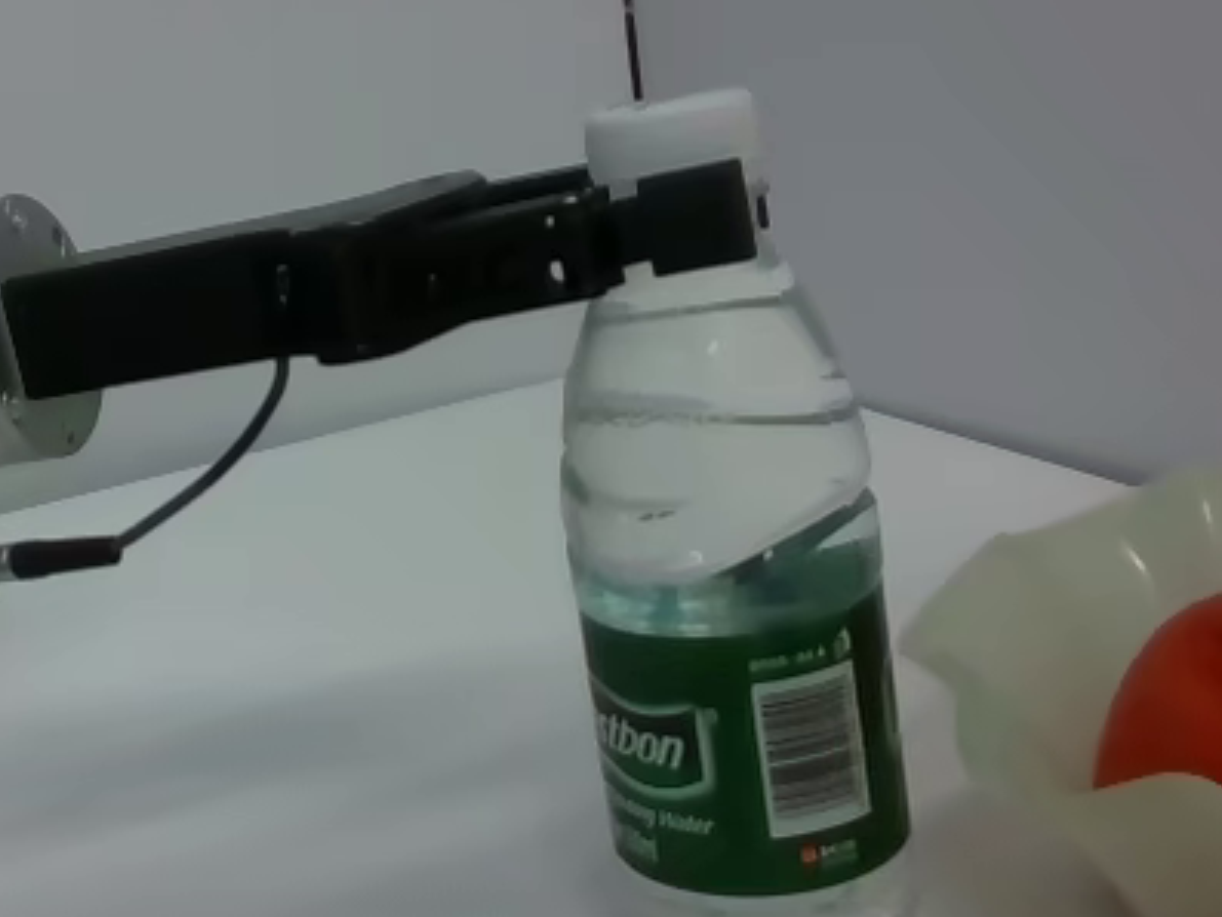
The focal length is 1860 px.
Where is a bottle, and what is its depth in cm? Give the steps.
Pixel: (715, 450)
Edge pixels: (586, 656), (885, 616)
Size in the image = √((885 - 586)² + (656 - 616)²) = 302 px
Physical size ≈ 5.7 cm
Depth = focal length · physical size / size in the image = 1860 · 5.7 / 302 = 35.1 cm
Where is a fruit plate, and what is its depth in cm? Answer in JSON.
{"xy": [1029, 635], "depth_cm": 43.3}
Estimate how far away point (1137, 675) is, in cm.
39.0
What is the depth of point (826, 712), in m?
0.349
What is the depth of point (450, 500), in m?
0.742
